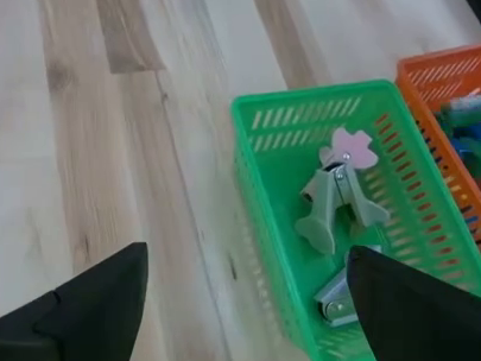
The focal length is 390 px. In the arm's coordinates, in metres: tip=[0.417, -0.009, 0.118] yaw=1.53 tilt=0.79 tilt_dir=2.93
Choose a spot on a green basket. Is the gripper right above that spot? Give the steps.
Green basket: pixel (288, 121)
Where the gripper would land: (194, 315)
Gap right in the image ≈ 0.052 m
Gap up in the image ≈ 0.115 m
Image right, in the arm's axes = (cos(yaw), sin(yaw)) = (cos(1.53), sin(1.53)) = (0.041, 0.999)
Image up, in the arm's axes = (-sin(yaw), cos(yaw)) = (-0.999, 0.041)
Move = gap right * image right + gap up * image up = 0.052 * (0.041, 0.999) + 0.115 * (-0.999, 0.041) = (-0.113, 0.057) m
Target = tip + move = (0.417, -0.009) + (-0.113, 0.057) = (0.304, 0.048) m
Distance to move = sqrt((-0.113)^2 + 0.057^2) = 0.127 m
Lined up (within 0.02 m)? 0.127 >= 0.02, so no
